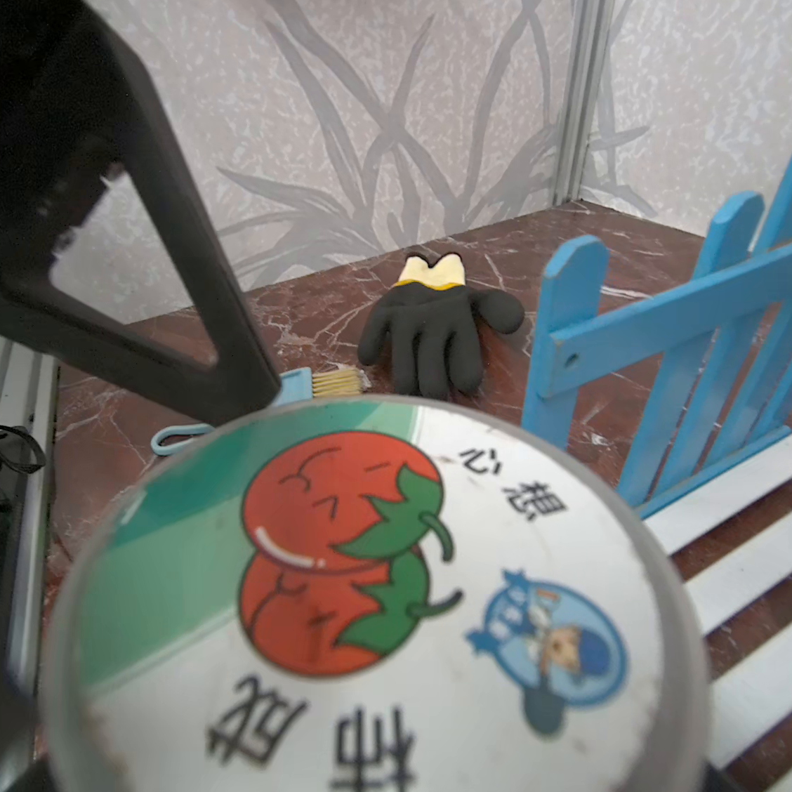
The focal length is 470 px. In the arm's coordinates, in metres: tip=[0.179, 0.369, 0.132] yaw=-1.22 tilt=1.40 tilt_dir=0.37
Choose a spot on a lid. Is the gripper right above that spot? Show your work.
Lid: pixel (349, 512)
Spot straight below the gripper: (372, 682)
Gap right in the image ≈ 0.000 m
Gap up in the image ≈ 0.003 m
Image right, in the arm's axes = (cos(yaw), sin(yaw)) = (cos(-1.22), sin(-1.22)) = (0.344, -0.939)
Image up, in the arm's axes = (-sin(yaw), cos(yaw)) = (0.939, 0.344)
Move = gap right × image right + gap up × image up = 0.000 × (0.344, -0.939) + 0.003 × (0.939, 0.344) = (0.003, 0.001) m
New position = tip + move = (0.179, 0.369) + (0.003, 0.001) = (0.182, 0.370) m
Distance to move = √(0.003² + 0.001²) = 0.003 m
Lined up (within 0.02 m)? 0.003 < 0.02, so yes
